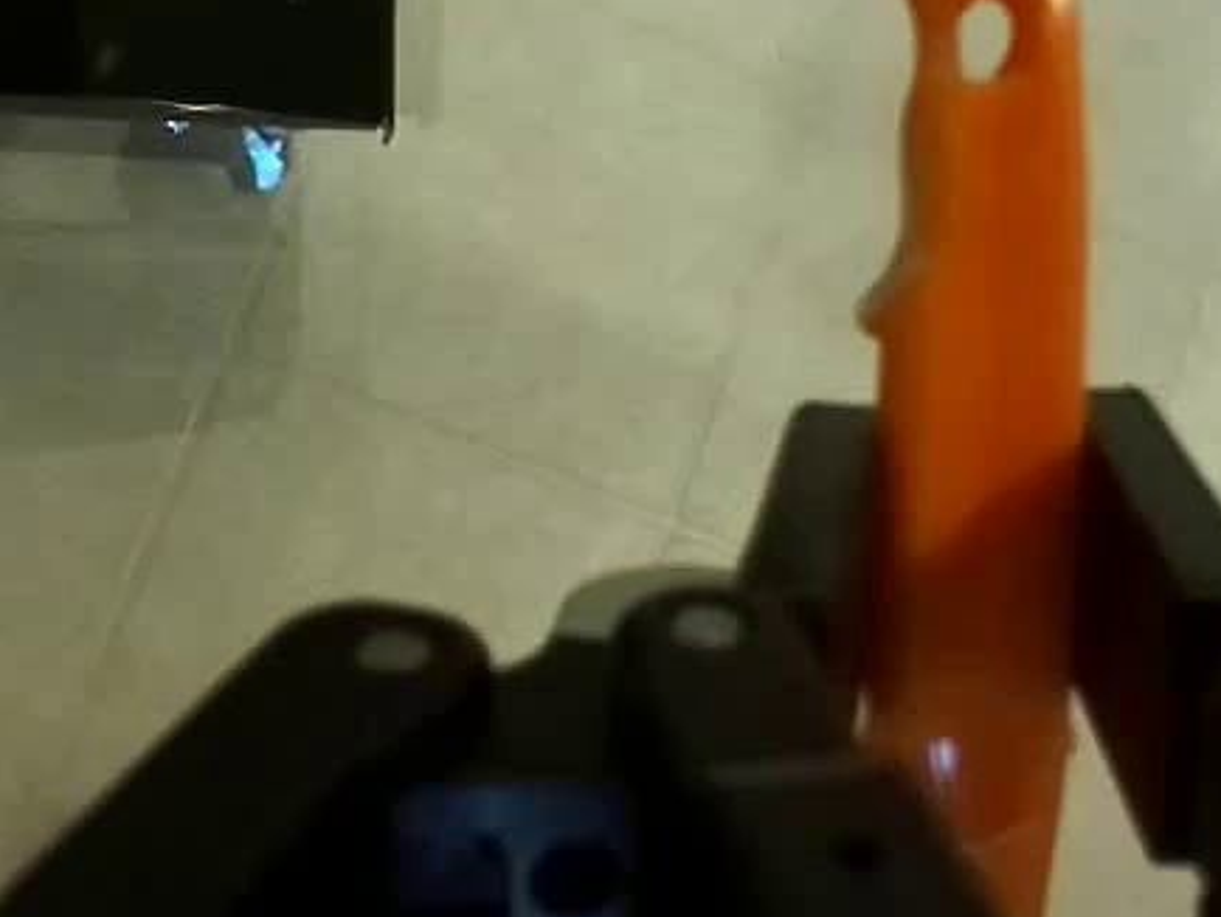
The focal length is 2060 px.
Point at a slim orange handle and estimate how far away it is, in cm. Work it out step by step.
Location: (986, 288)
Edge pixels: (879, 402), (1085, 407)
Apparent size = sqrt((1085 - 879)^2 + (407 - 402)^2) = 206 px
Physical size: about 1.6 cm
Distance from the camera = focal length * physical size / apparent size = 2060 * 1.6 / 206 = 16.0 cm
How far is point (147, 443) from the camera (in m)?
0.972
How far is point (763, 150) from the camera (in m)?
1.066
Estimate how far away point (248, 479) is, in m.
0.979
